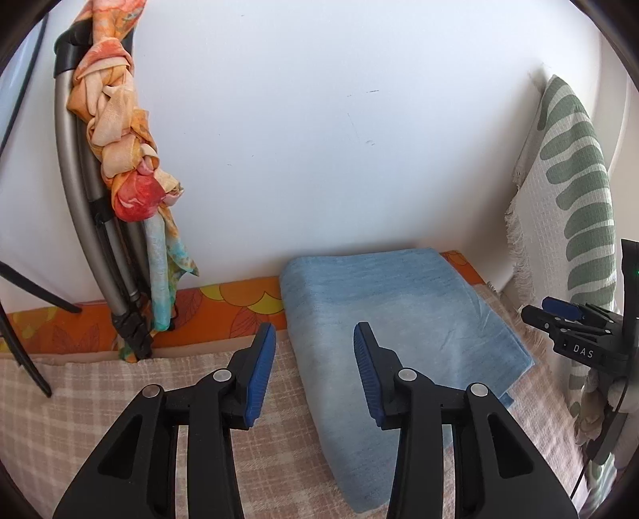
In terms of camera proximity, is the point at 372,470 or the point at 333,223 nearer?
the point at 372,470

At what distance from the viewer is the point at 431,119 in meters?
0.216

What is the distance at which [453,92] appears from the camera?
0.634ft

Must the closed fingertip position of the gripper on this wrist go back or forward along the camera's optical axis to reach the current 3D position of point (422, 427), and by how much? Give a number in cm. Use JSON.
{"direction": "back", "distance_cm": 7.4}

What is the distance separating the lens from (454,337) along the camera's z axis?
0.753ft

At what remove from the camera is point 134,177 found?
0.112 m

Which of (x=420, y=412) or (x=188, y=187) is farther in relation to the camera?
(x=188, y=187)

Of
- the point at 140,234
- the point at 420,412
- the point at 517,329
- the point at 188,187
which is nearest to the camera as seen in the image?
the point at 420,412

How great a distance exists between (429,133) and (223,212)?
23.9 cm

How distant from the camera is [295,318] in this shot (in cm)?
24.5

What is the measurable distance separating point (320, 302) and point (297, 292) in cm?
2.9

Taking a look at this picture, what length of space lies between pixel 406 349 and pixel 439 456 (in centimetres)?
18.4

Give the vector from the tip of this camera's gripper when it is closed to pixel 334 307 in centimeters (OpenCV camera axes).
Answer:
(1.9, 0.9, 11.4)

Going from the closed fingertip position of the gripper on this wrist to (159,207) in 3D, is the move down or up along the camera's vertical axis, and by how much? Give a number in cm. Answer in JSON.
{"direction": "up", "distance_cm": 7.6}

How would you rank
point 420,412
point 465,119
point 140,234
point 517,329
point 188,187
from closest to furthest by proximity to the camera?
point 420,412, point 140,234, point 188,187, point 465,119, point 517,329

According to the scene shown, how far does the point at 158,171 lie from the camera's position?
12.6cm

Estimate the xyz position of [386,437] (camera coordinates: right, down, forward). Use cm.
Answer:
(5.5, 13.8, 15.3)

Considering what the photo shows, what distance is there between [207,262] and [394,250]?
0.259 meters

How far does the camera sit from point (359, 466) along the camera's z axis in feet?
0.452

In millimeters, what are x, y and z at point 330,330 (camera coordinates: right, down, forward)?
(13, 63, 223)

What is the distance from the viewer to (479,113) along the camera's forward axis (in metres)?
0.221

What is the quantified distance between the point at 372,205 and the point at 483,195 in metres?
0.236

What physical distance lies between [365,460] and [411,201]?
29.2 centimetres

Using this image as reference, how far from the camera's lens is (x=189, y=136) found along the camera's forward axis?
6.19 inches

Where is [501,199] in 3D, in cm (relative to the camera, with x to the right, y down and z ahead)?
(35.9, -12.4, 36.6)

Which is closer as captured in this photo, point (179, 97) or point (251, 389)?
point (251, 389)

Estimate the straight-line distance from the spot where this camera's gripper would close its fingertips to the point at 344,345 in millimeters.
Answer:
97
